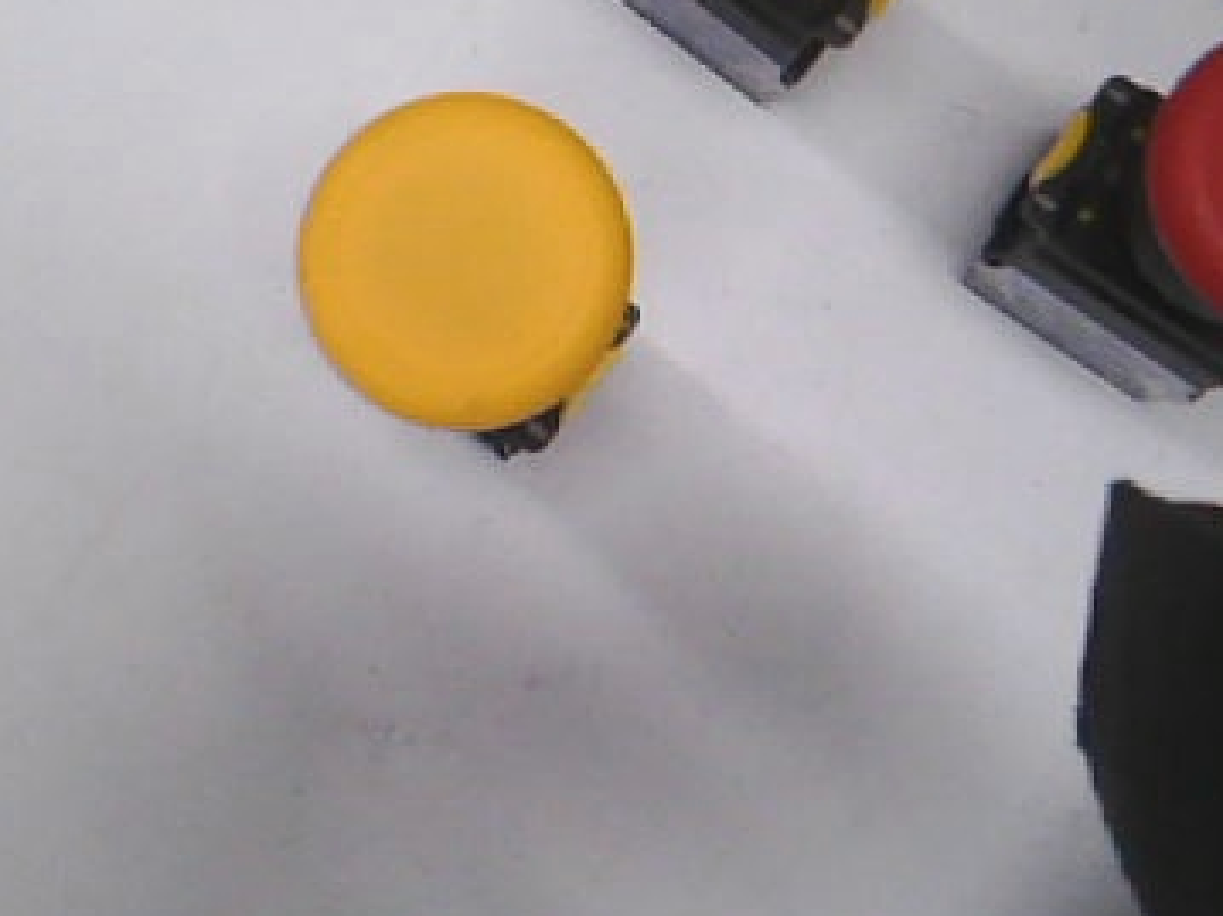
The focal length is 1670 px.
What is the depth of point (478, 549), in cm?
25.4
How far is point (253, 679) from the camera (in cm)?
25.1
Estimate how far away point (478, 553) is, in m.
0.254
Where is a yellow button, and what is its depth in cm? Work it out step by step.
Location: (461, 233)
Edge pixels: (466, 93), (466, 427)
Size in the image = 427 - 93 = 334 px
Physical size ≈ 3.8 cm
Distance from the camera = focal length · physical size / size in the image = 1670 · 3.8 / 334 = 19.0 cm
